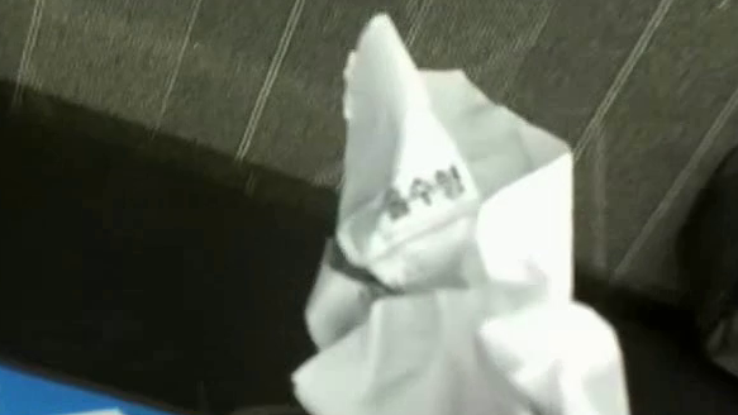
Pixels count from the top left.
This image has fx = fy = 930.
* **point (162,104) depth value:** 35 inches
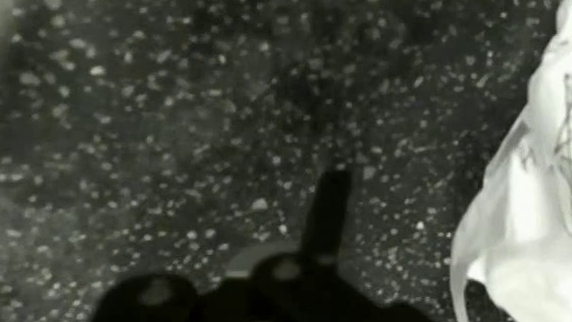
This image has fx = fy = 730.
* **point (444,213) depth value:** 7 inches
